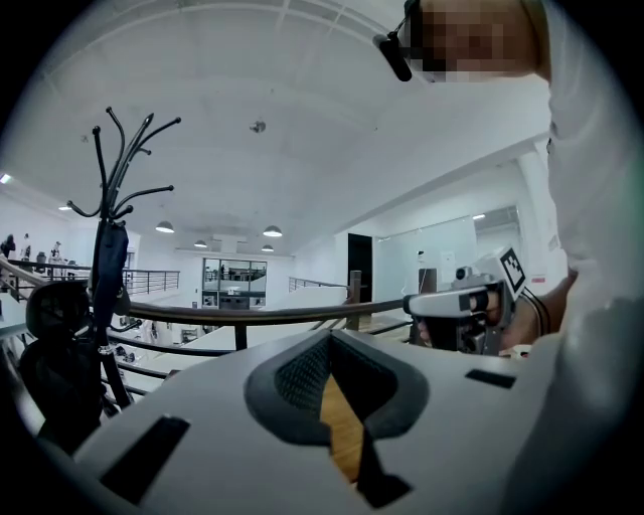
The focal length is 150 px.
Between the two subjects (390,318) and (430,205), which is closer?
(430,205)

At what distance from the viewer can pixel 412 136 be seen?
4.726 ft

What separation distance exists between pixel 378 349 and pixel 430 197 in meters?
4.08

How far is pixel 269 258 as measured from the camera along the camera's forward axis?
20.008 ft

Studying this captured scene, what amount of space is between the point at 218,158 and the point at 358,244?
158.38 inches

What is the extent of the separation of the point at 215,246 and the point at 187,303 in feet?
9.32

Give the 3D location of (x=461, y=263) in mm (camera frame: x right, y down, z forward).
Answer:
(2692, 117, 2412)

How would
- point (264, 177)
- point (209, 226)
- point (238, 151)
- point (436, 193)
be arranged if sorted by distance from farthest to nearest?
point (209, 226), point (264, 177), point (436, 193), point (238, 151)

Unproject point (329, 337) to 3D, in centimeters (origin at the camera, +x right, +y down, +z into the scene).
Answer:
(0.3, 5.8, 10.2)

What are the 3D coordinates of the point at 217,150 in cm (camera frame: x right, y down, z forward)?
(-215.8, -215.0, 228.9)

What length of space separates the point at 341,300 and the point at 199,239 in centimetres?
606.1

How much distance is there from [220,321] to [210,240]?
20.909ft

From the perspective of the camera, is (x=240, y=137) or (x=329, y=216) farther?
(x=329, y=216)

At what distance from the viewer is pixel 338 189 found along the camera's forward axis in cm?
309.6

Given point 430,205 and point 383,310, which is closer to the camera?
point 383,310

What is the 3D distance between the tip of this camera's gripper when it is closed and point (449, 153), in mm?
1875

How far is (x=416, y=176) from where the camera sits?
1452mm

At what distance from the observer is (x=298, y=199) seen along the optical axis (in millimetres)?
4296

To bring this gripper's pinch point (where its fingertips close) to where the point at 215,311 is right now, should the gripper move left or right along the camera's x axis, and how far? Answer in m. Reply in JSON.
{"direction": "left", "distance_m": 0.554}

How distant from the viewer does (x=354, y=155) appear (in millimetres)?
2579

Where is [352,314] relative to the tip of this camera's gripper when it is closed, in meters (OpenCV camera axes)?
(0.169, 0.319, 0.830)

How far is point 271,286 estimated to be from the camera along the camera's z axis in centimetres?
605.4

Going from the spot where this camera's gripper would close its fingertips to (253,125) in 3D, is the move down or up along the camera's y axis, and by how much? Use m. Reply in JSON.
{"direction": "up", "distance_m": 1.607}

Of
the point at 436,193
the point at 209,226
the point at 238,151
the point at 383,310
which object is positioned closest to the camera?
the point at 383,310

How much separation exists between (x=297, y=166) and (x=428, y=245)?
3510 mm

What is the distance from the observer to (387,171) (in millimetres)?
1855

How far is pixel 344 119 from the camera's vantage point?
1900 mm
